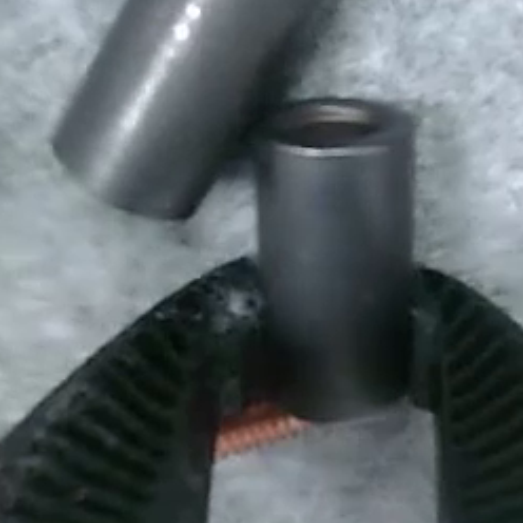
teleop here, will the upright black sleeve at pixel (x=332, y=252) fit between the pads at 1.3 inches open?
yes

